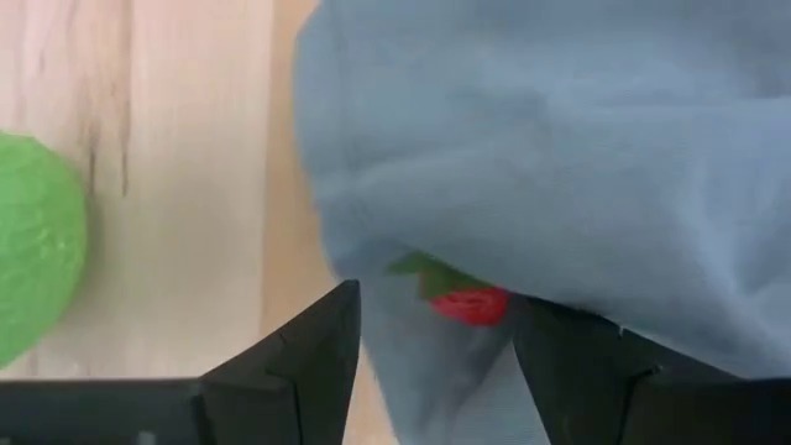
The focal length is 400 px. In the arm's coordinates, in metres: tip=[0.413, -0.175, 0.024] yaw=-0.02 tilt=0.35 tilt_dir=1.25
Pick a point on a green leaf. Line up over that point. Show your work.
Green leaf: pixel (433, 272)
Going straight down, the gripper lands at: (428, 286)
Gap right in the image ~ 0.002 m
Gap up in the image ~ 0.004 m
Image right, in the arm's axes = (cos(yaw), sin(yaw)) = (cos(-0.02), sin(-0.02)) = (1.000, -0.020)
Image up, in the arm's axes = (-sin(yaw), cos(yaw)) = (0.020, 1.000)
Move = gap right * image right + gap up * image up = 0.002 * (1.000, -0.020) + 0.004 * (0.020, 1.000) = (0.002, 0.004) m
New position = tip + move = (0.413, -0.175) + (0.002, 0.004) = (0.415, -0.171) m
Distance to move = sqrt(0.002**2 + 0.004**2) = 0.004 m
Lined up before the move (within 0.02 m)? 0.004 < 0.02, so yes
